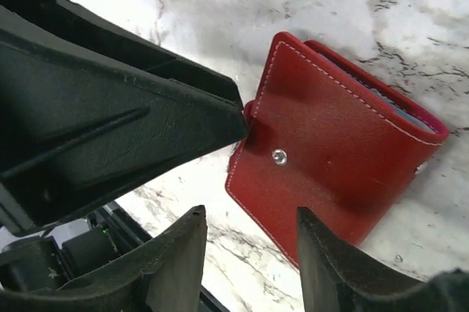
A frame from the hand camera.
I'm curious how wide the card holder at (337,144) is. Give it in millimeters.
78 mm
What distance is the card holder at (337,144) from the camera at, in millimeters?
145 mm
